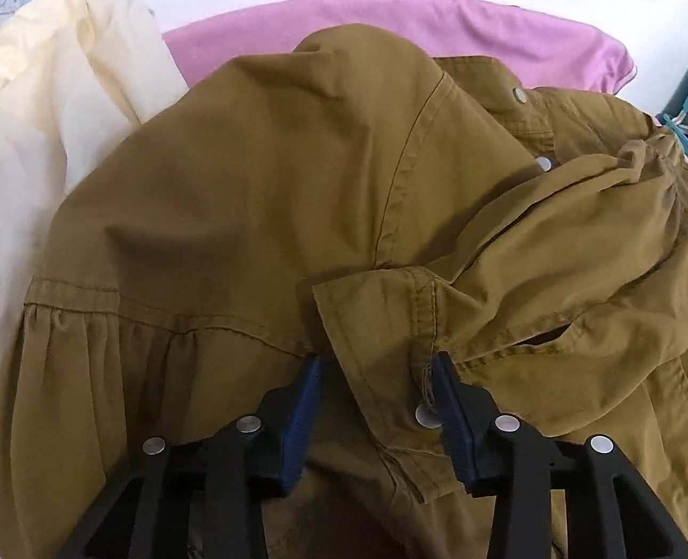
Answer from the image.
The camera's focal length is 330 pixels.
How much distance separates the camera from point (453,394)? Roughly 85 millimetres.
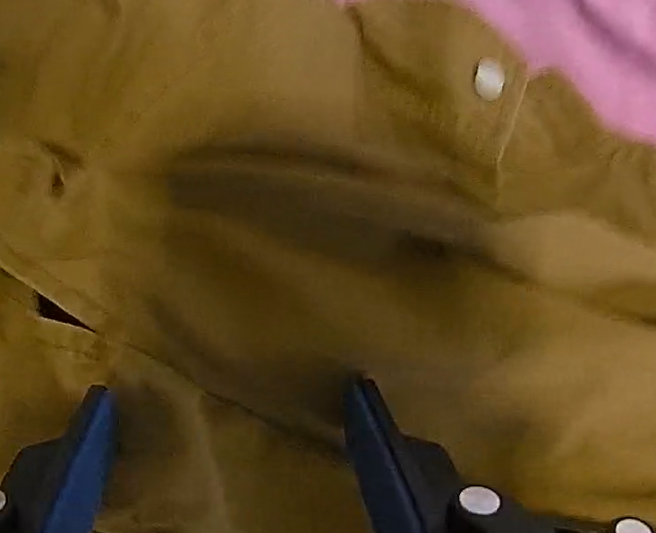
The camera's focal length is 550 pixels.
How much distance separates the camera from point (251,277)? Roughly 135 millimetres.
